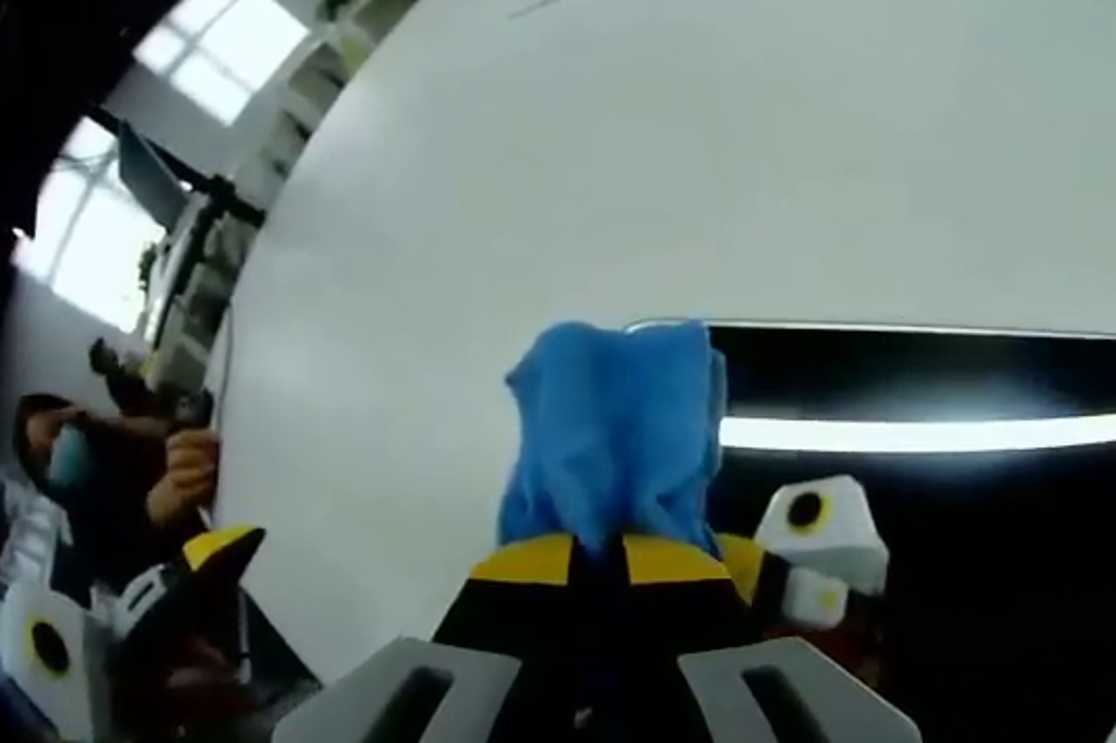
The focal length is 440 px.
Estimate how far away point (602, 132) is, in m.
0.218
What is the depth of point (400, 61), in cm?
51.3
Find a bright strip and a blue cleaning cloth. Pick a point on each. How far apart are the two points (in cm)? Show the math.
Bright strip: pixel (752, 433), depth ~ 12.5 cm
Blue cleaning cloth: pixel (619, 406), depth ~ 12.0 cm
Difference in the image plane ~ 4.3 cm
Depth difference = 12.5 - 12.0 = 0.5 cm
Total distance = sqrt(difference in the image plane**2 + depth difference**2) = sqrt(4.3**2 + 0.5**2) = 4.3 cm
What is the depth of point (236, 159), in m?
3.052
